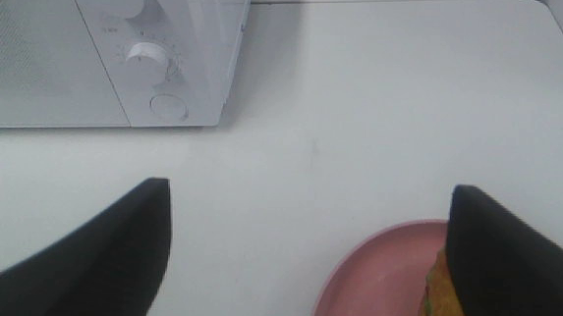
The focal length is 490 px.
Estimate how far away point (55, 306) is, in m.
0.07
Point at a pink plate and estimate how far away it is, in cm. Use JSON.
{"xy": [369, 299], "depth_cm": 37.4}
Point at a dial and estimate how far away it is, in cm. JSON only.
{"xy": [149, 62], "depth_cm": 42.4}
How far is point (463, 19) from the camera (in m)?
0.63
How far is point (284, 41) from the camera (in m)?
0.62
